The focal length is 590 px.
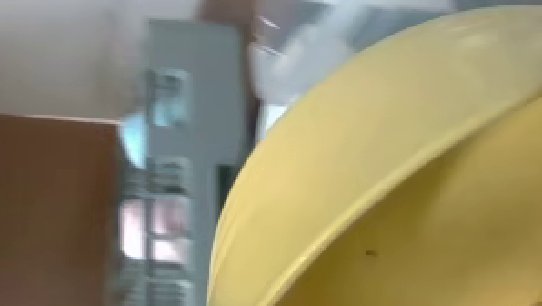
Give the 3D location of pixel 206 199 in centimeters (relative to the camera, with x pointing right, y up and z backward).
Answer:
(-6.3, -4.4, -56.2)

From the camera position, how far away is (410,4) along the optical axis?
0.745 feet

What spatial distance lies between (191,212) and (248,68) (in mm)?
170

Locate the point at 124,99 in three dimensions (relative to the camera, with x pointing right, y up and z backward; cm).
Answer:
(-28.1, 10.2, -110.3)

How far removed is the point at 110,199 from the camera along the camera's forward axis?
1.064 meters

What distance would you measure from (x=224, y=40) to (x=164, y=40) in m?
0.065

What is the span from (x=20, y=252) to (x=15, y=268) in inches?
1.17

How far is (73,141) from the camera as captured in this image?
1.093m

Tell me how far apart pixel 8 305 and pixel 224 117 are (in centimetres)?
58.6

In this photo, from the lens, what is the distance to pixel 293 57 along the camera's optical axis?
199 mm

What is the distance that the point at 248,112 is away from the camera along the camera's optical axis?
607mm

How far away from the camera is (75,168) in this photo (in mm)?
1073

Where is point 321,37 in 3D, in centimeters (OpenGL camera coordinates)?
(1.7, 4.0, -20.7)

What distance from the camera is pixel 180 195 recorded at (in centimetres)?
56.4

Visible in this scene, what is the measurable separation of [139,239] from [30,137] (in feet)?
1.999

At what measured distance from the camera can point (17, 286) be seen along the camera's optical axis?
0.950 m

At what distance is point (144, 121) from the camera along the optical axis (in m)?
0.578
